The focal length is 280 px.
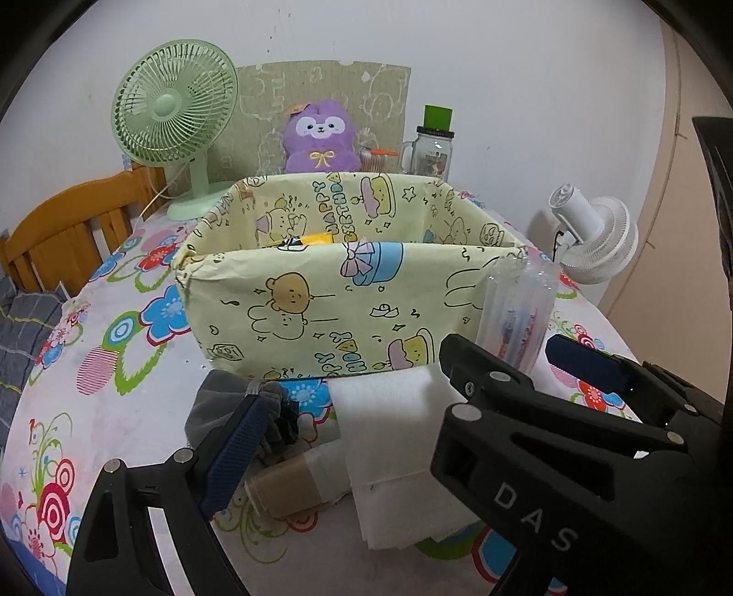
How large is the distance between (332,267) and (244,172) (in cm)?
56.9

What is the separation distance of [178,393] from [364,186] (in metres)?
0.232

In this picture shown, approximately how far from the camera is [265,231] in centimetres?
24.9

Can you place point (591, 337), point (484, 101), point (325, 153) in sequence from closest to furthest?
1. point (591, 337)
2. point (325, 153)
3. point (484, 101)

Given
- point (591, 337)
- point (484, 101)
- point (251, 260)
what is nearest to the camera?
point (251, 260)

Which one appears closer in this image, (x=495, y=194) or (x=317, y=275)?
(x=317, y=275)

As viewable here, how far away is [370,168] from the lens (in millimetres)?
500

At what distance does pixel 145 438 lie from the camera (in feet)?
0.436

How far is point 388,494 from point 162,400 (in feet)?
0.544

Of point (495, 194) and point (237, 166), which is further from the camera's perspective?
point (495, 194)

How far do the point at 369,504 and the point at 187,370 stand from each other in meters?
0.162

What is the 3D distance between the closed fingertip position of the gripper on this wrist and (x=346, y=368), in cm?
4.9

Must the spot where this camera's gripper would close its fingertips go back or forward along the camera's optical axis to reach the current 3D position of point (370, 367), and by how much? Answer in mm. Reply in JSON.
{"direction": "forward", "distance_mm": 50}

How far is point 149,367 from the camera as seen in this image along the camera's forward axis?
17.5 cm

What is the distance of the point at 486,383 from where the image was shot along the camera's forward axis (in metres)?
0.079

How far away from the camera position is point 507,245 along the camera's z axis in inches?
6.08

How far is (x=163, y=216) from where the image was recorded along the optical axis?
1.359 ft

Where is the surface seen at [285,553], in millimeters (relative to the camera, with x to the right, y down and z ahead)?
(-43, 118, 102)

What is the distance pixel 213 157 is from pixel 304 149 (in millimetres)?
244

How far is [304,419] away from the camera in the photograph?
16.3 cm

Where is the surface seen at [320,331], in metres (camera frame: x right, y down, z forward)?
(-0.026, 0.006, 0.149)

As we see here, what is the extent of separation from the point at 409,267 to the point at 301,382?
10.7 centimetres

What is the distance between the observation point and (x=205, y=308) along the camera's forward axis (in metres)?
0.122

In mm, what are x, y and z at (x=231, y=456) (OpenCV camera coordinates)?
(-45, 44, 76)

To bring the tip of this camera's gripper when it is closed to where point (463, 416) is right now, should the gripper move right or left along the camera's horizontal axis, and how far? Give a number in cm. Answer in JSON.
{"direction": "right", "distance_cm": 2.3}

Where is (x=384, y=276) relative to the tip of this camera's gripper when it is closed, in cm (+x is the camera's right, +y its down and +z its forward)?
(0.7, -5.6, 0.2)

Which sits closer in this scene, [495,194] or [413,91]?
[413,91]
